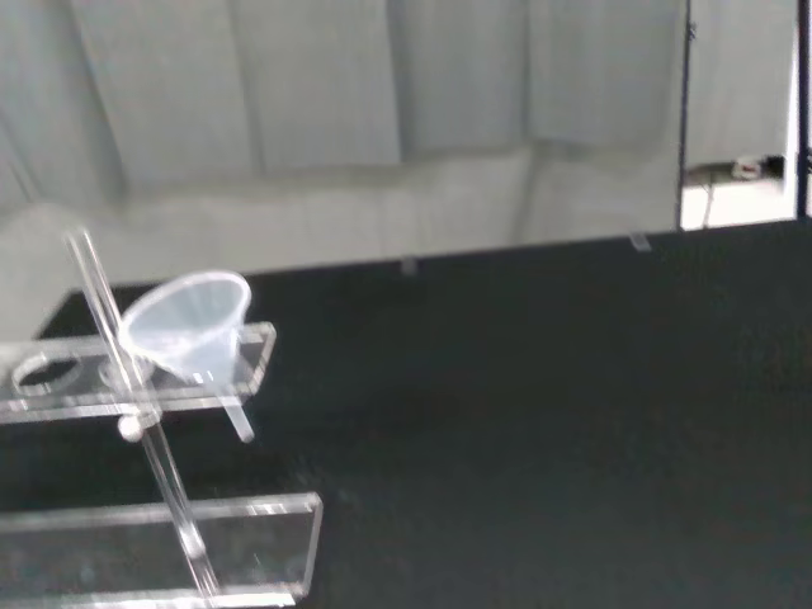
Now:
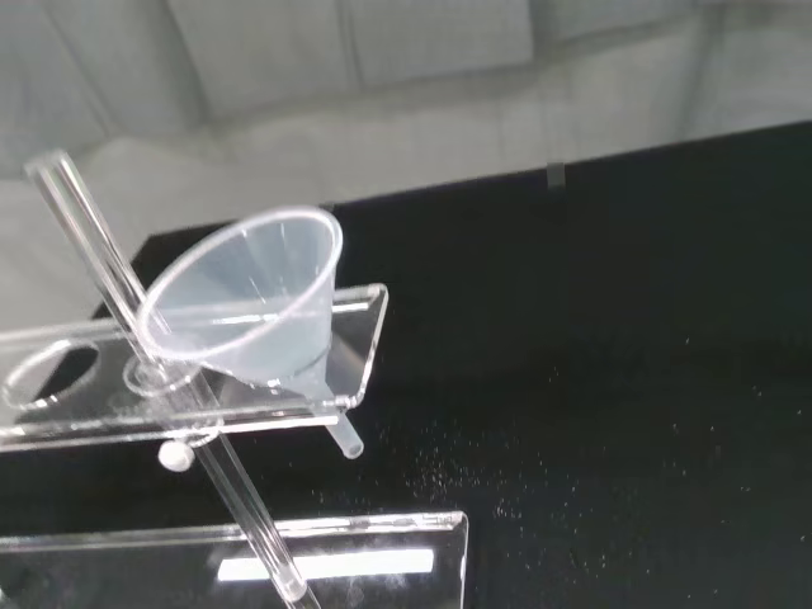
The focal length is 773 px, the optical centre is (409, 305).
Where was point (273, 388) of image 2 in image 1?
[199, 385]
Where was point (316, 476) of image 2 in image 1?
[210, 472]
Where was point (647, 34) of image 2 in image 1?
[491, 157]
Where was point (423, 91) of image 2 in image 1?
[311, 185]
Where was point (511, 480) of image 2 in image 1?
[354, 473]
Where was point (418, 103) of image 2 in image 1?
[306, 194]
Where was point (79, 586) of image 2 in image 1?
[20, 549]
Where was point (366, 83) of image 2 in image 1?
[263, 174]
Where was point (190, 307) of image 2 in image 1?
[148, 332]
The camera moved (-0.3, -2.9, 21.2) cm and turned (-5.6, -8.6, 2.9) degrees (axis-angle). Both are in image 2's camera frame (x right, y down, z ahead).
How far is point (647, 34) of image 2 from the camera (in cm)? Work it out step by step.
Same point in image 1: (491, 157)
Lens distortion: small
Corrected for the turn = (491, 157) rotated by (5.6, 8.6, -2.9) degrees = (605, 64)
Disparity in x = 605 − 647 = -42 px
Pixels from centre = 605 − 409 = 196 px
Depth = (focal length × move right − pixels from centre × move ahead) ÷ disparity = (773 × (-0.3) − 196 × 21.2) ÷ (-42) = (-231.9 − 4155.2) ÷ (-42) = -4387.1 ÷ (-42) = 104.5 cm
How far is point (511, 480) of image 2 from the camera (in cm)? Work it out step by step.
Same point in image 1: (354, 473)
Lens distortion: small
Corrected for the turn = (354, 473) rotated by (5.6, 8.6, -2.9) degrees = (477, 395)
Disparity in y = 395 − 480 = -85 px
Pixels from centre = 395 − 305 = 90 px
Depth = (focal length × move down − pixels from centre × move ahead) ÷ disparity = (773 × (-2.9) − 90 × 21.2) ÷ (-85) = (-2241.7 − 1908) ÷ (-85) = -4149.7 ÷ (-85) = 48.8 cm
